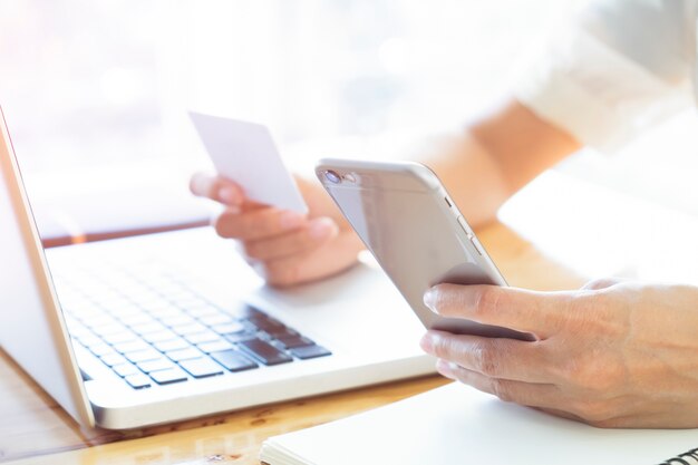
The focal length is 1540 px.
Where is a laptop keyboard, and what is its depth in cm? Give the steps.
Position in the image: (172, 330)
Opposite edges: (62, 308), (328, 355)
Span in pixels = √((328 − 62)² + (355 − 308)²) = 270 px
Actual span ≈ 15.3 cm
Depth = focal length × actual span / span in pixels = 1540 × 15.3 / 270 = 87.3 cm
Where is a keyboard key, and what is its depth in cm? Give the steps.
Position in the image: (264, 352)
Opposite edges: (239, 344), (292, 360)
Span in pixels = √((292 − 239)² + (360 − 344)²) = 55 px
Actual span ≈ 3.0 cm
Depth = focal length × actual span / span in pixels = 1540 × 3.0 / 55 = 84.0 cm
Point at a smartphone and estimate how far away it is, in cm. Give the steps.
Position in the image: (414, 234)
Opposite edges: (338, 158), (521, 339)
Span in pixels = √((521 − 338)² + (339 − 158)²) = 257 px
Actual span ≈ 12.3 cm
Depth = focal length × actual span / span in pixels = 1540 × 12.3 / 257 = 73.7 cm
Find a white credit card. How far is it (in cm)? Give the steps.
Position in the image: (249, 160)
Opposite edges: (190, 112), (307, 212)
Span in pixels = √((307 − 190)² + (212 − 112)²) = 154 px
Actual span ≈ 9.4 cm
Depth = focal length × actual span / span in pixels = 1540 × 9.4 / 154 = 94.0 cm
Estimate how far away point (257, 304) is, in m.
0.929
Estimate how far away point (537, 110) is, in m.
1.134
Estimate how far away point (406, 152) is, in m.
1.124
